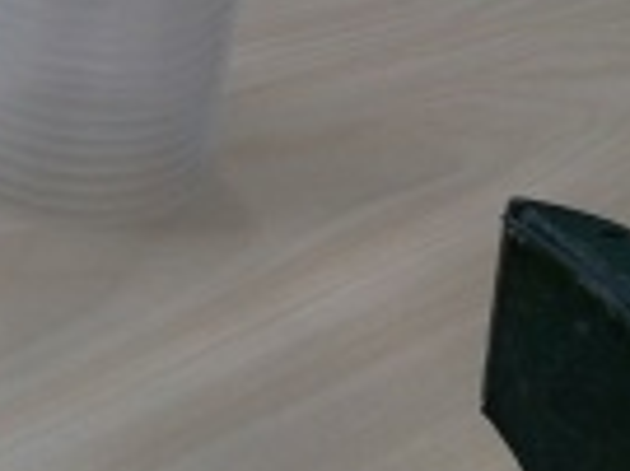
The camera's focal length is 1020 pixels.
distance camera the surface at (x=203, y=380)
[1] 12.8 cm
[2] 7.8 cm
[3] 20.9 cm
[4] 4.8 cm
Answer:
3
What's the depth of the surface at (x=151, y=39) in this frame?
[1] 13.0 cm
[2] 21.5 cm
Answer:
2
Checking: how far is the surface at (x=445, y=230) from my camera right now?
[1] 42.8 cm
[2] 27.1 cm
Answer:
2
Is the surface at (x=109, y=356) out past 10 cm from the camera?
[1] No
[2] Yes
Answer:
2
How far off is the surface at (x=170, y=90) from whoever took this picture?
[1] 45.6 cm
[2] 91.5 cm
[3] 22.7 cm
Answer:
3
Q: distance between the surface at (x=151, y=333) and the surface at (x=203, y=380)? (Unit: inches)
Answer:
0.6 in
